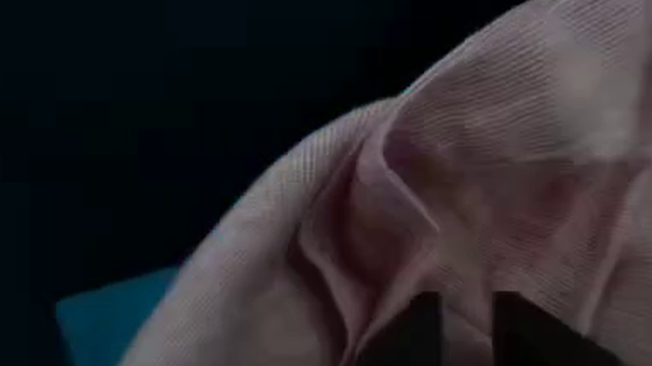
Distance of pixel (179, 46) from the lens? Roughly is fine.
Approx. 224 mm
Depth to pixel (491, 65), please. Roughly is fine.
Approx. 100 mm
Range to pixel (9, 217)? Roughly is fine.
Approx. 226 mm
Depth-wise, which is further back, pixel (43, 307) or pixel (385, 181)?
Pixel (43, 307)
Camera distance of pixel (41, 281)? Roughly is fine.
Approx. 224 mm
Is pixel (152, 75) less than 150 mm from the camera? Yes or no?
No
